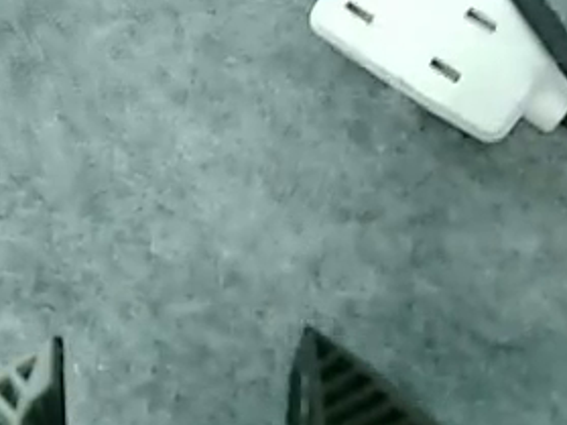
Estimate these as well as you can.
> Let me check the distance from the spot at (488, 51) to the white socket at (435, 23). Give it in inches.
0.5 inches
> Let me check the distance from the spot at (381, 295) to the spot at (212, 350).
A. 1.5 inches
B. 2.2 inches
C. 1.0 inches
A.
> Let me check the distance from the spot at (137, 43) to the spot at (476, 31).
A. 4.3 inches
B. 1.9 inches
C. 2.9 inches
C.
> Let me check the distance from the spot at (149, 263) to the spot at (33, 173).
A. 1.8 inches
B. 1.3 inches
B.
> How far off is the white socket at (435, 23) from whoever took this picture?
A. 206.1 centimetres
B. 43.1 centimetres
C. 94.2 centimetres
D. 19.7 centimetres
D.
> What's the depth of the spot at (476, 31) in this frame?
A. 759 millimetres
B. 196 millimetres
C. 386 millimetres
B.
